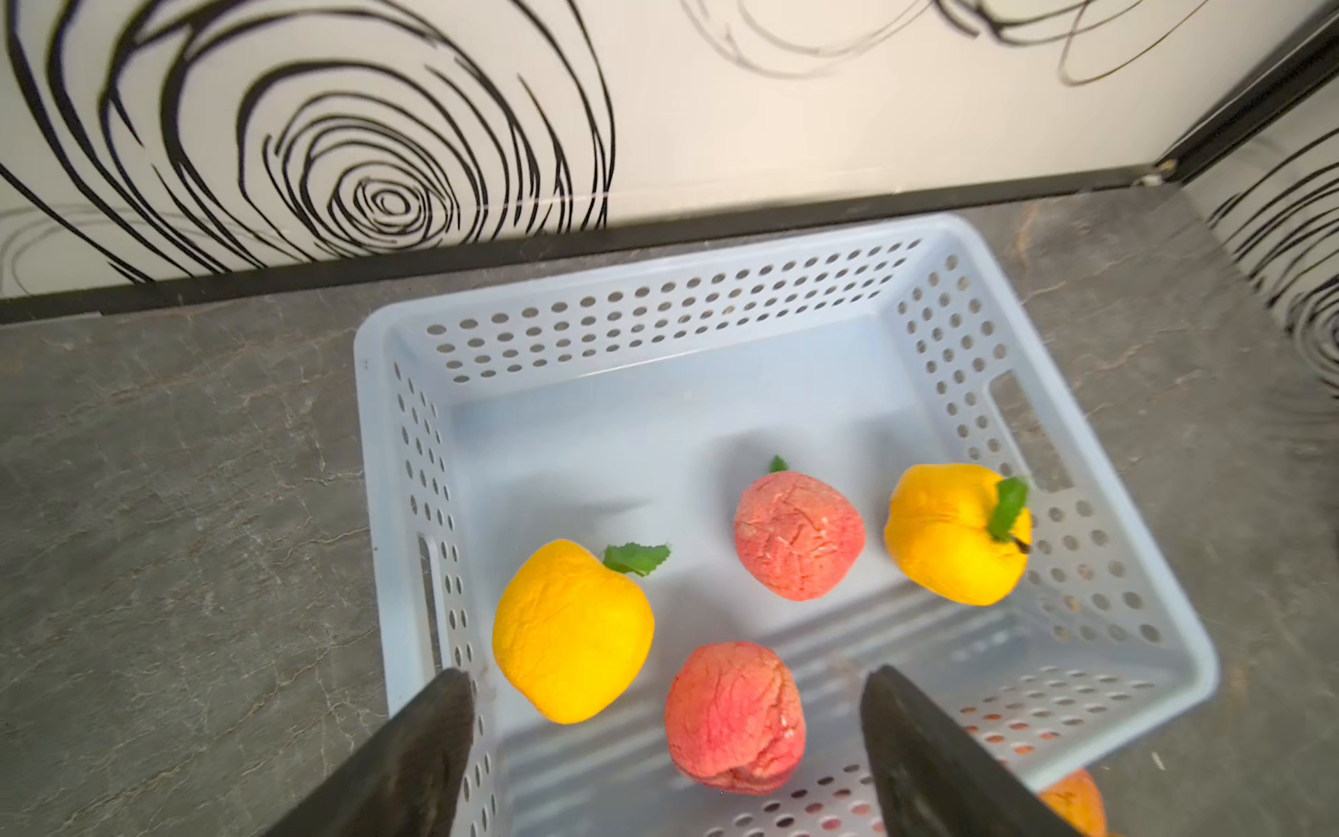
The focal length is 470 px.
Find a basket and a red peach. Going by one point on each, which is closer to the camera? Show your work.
Basket: at (583, 405), depth ≈ 29.1 cm
Red peach: at (732, 707), depth ≈ 19.9 cm
Compare the depths: 19.9 < 29.1
Answer: red peach
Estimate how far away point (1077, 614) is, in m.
0.259
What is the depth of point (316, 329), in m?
0.286
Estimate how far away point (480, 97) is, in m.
0.272
